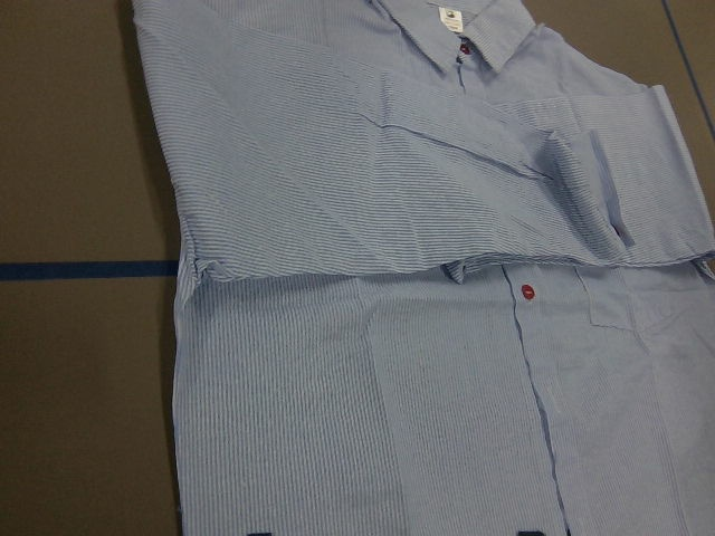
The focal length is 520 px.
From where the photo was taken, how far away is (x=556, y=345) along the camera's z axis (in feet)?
1.402

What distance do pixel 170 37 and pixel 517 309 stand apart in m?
0.330

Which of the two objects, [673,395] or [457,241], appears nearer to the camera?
[457,241]

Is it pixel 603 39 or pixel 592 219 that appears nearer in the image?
pixel 592 219

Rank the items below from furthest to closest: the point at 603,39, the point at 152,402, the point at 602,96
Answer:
the point at 603,39, the point at 602,96, the point at 152,402

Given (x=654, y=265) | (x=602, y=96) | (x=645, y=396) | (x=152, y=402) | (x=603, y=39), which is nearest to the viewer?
(x=152, y=402)

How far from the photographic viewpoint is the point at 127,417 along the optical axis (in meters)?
0.281

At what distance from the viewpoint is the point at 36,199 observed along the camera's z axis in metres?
0.295

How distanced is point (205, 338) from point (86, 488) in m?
0.097

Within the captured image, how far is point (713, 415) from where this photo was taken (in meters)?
0.485

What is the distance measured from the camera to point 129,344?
0.960ft

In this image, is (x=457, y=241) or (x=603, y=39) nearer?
(x=457, y=241)

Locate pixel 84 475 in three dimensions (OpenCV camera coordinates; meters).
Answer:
(-0.140, 0.105, 0.265)

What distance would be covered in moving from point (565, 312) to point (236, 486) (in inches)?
11.83

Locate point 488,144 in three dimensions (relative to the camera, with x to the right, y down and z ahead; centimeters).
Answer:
(11.6, -11.2, 46.0)

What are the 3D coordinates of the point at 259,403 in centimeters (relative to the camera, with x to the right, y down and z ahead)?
(-5.9, 8.0, 31.3)

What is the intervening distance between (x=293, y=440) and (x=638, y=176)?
1.492 feet

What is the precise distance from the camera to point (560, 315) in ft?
1.440

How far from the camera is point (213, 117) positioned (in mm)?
358

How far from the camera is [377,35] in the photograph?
0.449 meters

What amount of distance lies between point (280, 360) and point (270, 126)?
0.169m

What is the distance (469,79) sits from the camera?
0.483 m

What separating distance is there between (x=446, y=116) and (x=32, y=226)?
32.3cm
